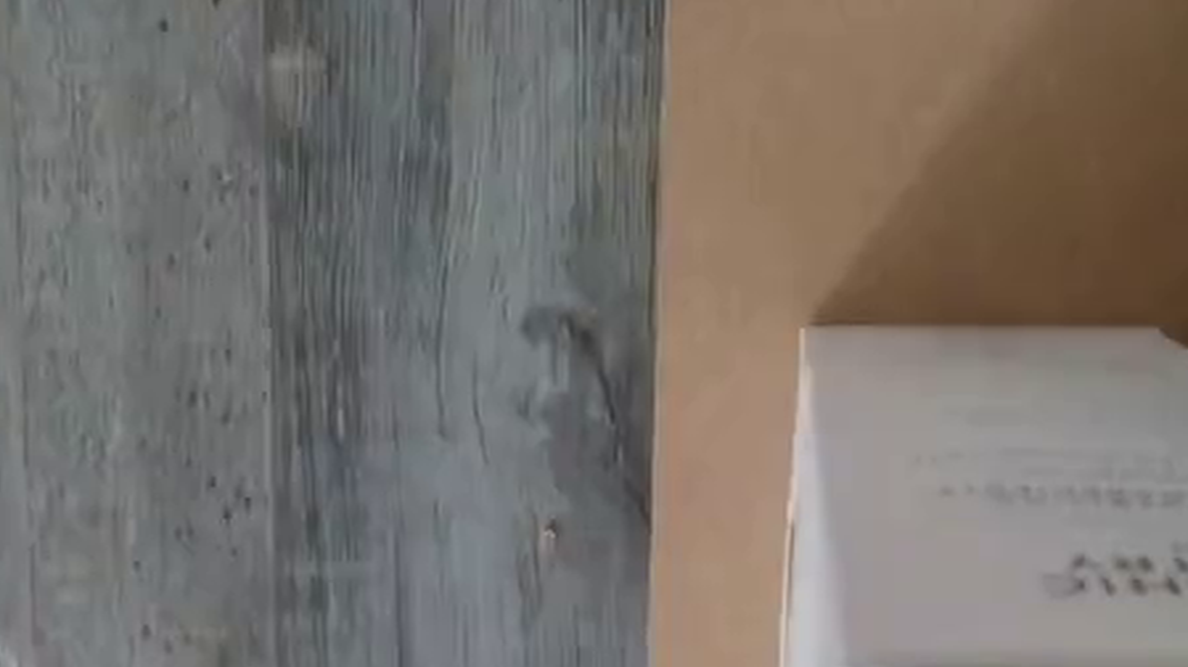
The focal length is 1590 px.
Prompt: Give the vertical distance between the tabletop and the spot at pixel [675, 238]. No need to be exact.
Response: Approx. 7 centimetres

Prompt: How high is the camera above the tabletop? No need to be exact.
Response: Approx. 36 centimetres

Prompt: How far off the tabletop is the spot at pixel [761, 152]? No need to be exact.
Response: Approx. 7 centimetres

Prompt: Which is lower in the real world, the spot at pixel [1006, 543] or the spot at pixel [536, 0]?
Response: The spot at pixel [536, 0]

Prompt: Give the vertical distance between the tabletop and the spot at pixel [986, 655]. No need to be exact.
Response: Approx. 25 centimetres

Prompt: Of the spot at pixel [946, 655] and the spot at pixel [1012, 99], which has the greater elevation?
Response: The spot at pixel [946, 655]

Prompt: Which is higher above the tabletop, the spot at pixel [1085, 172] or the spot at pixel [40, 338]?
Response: The spot at pixel [1085, 172]

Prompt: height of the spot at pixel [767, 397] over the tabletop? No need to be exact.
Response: Approx. 7 centimetres

